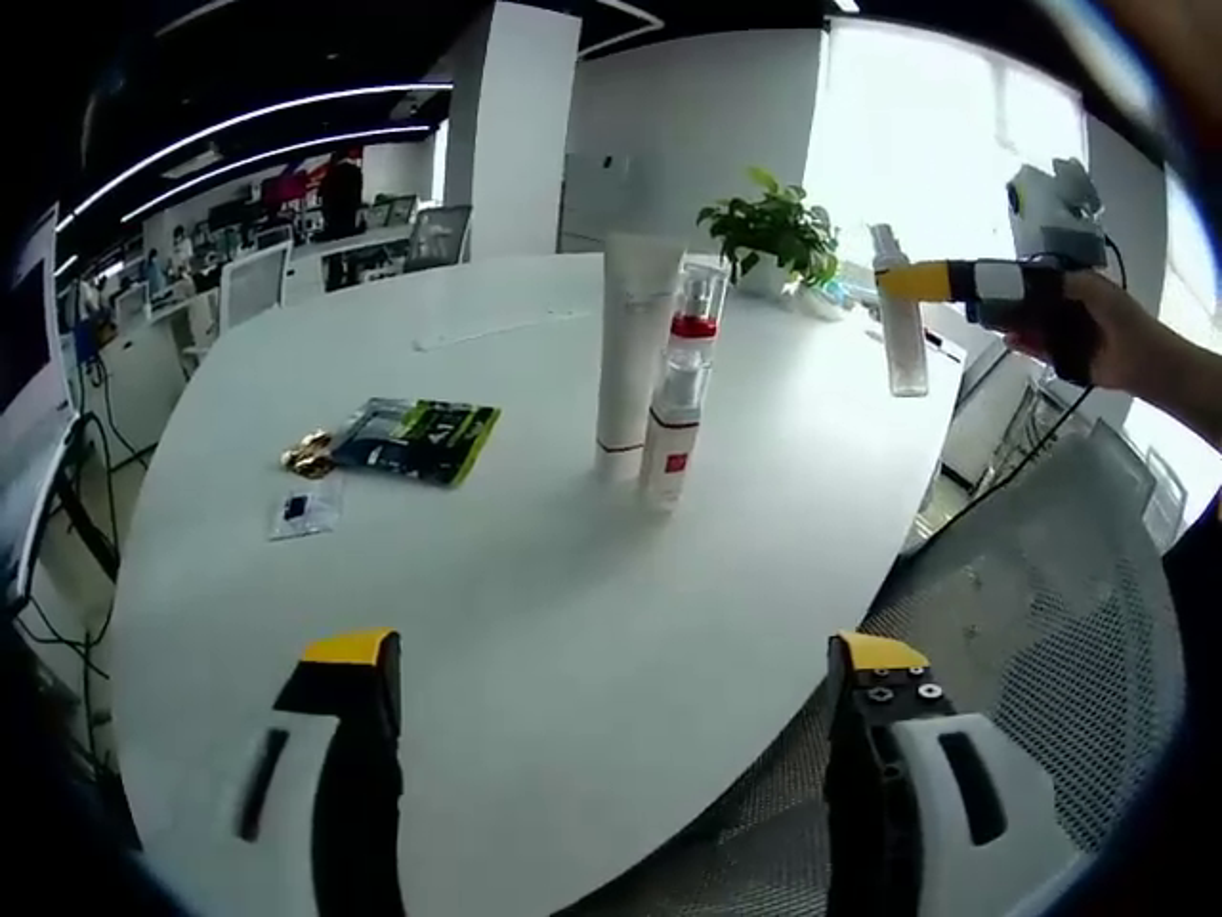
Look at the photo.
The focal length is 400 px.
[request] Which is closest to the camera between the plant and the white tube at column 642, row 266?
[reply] The white tube
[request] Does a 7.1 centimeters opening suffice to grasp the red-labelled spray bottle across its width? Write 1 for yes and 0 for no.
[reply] 1
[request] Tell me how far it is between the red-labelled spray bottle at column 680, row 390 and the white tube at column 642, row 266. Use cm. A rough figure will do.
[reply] 8 centimeters
